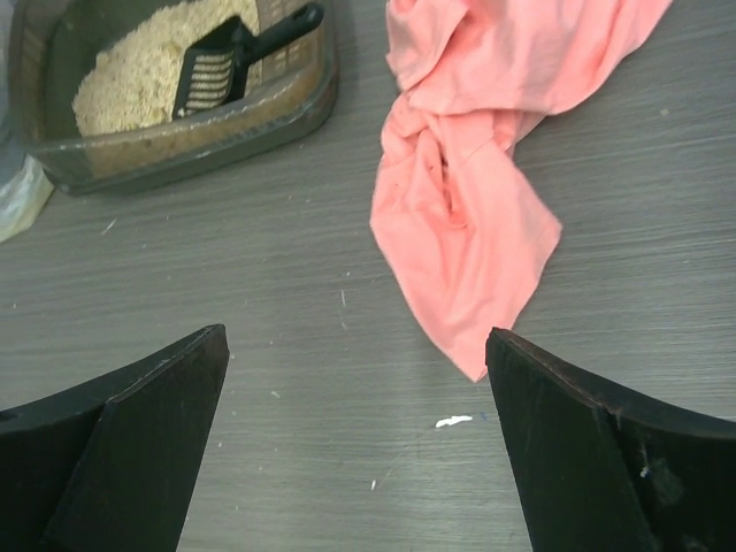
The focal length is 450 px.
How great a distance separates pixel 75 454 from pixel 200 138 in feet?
1.363

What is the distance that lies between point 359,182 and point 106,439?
15.83 inches

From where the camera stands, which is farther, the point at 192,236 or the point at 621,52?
the point at 192,236

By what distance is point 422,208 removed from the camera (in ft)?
1.329

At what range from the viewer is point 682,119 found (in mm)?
387

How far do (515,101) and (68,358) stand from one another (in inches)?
21.18

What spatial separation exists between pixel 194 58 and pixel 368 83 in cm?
20.9

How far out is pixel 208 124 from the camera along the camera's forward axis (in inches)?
16.61

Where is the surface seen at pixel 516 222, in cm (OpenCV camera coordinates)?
(12.9, -4.9, 37.5)

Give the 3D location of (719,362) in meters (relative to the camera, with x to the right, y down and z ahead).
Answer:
(0.279, 0.064, 0.348)

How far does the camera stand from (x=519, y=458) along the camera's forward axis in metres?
0.120

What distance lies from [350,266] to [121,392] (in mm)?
360

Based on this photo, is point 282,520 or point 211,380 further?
point 282,520

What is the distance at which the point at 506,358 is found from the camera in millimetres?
129

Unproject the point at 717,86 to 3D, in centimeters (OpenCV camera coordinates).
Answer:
(30.5, -16.7, 38.4)

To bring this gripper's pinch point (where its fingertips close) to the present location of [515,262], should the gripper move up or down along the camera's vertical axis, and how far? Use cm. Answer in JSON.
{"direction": "up", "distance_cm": 3.3}

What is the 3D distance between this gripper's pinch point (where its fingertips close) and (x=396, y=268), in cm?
27.2

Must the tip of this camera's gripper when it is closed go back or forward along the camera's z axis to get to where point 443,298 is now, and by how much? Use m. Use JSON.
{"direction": "forward", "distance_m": 0.254}

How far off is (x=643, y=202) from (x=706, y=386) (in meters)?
0.156

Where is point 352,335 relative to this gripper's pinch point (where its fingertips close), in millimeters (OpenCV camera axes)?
(-7, 33, 282)

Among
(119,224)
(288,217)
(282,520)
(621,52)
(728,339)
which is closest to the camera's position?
(728,339)

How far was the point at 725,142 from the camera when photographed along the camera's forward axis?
375mm

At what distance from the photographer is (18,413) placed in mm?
77

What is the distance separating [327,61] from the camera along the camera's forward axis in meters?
0.420

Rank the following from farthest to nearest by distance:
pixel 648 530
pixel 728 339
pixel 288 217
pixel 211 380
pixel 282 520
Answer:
pixel 288 217
pixel 282 520
pixel 728 339
pixel 211 380
pixel 648 530

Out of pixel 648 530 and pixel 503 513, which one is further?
pixel 503 513

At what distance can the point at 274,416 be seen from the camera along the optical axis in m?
0.437
